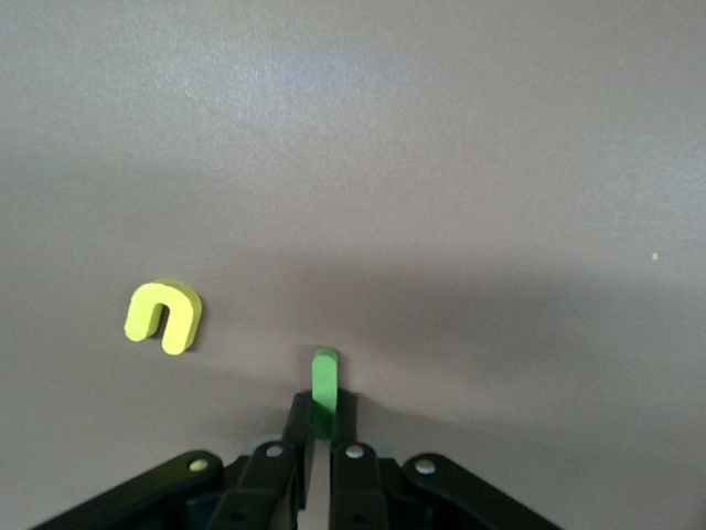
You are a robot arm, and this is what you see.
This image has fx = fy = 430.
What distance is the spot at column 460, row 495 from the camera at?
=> 9.9 centimetres
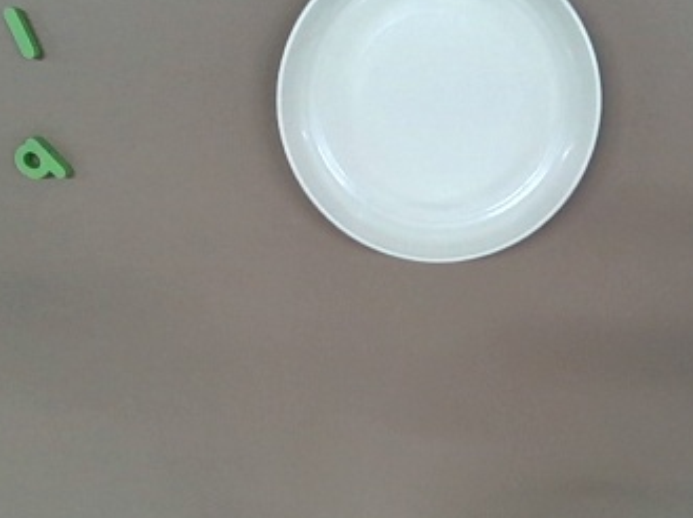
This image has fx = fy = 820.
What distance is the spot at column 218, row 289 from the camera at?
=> 57.5 centimetres
